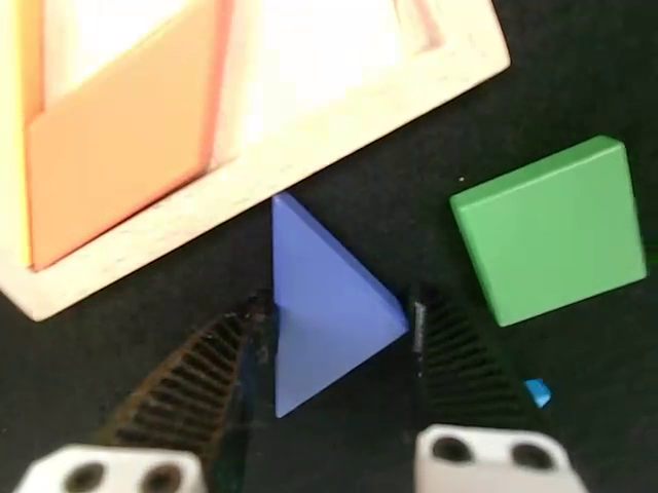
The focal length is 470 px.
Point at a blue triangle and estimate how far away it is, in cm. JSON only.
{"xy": [339, 317], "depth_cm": 11.9}
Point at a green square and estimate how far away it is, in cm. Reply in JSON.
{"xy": [549, 230], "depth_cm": 10.6}
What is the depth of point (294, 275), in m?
0.115
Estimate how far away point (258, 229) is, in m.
0.113
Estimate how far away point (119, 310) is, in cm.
12.2
